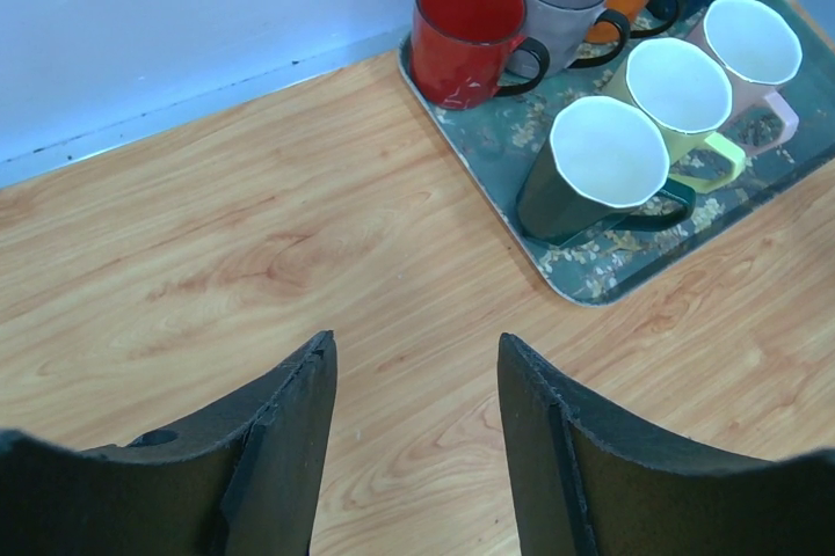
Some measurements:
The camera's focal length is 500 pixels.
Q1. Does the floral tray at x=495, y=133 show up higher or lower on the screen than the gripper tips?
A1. In the picture, the floral tray at x=495, y=133 appears higher than the gripper tips.

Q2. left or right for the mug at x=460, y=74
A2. Looks like right.

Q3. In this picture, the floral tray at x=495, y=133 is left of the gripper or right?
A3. Right for the floral tray at x=495, y=133.

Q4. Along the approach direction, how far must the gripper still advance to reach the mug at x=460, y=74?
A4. Around 12.2 in forward.

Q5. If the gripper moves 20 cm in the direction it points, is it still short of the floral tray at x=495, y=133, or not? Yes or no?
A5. Yes

